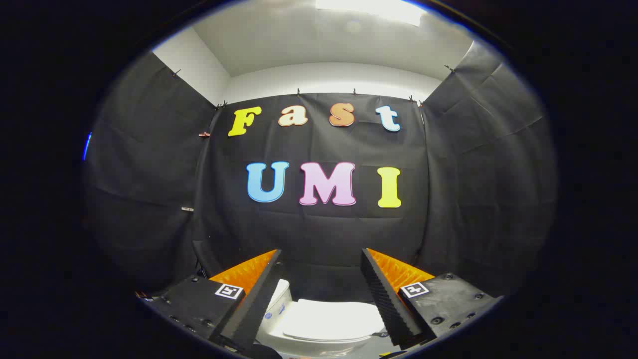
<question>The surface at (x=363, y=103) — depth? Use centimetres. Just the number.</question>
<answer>127</answer>
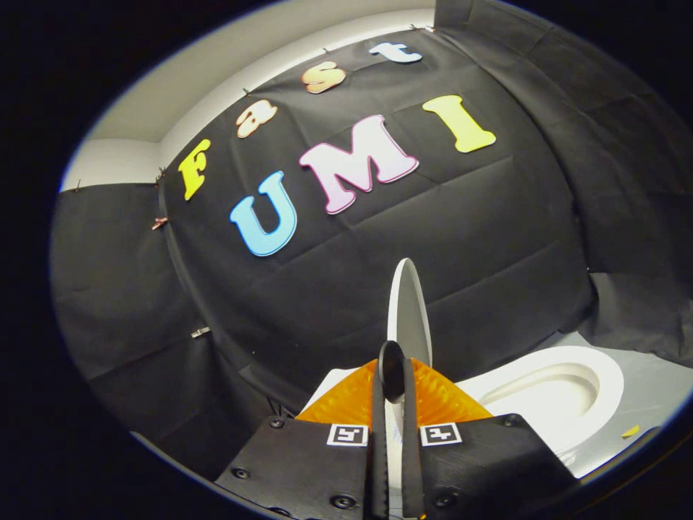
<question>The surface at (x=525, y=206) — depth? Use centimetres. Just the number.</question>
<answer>62</answer>
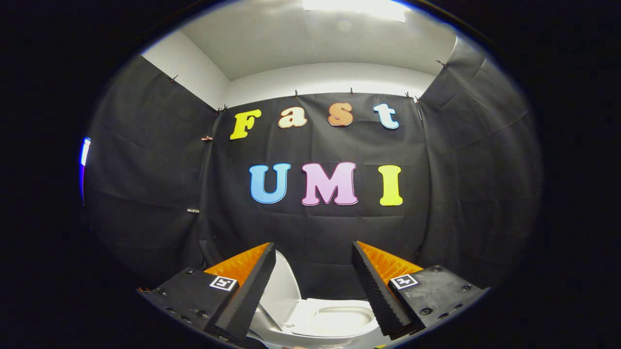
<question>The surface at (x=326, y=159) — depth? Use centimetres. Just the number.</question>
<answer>106</answer>
